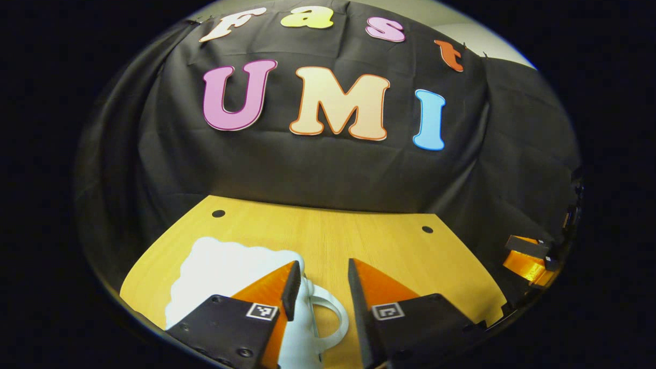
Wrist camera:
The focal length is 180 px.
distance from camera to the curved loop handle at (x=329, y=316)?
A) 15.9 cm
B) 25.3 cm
B
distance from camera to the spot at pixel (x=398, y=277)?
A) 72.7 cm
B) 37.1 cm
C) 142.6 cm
B
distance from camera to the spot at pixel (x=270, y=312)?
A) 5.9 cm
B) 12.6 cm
A
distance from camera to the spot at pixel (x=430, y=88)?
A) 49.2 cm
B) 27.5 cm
A
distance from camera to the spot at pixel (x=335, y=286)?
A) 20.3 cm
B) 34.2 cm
B
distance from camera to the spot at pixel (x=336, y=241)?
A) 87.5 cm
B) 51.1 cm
B
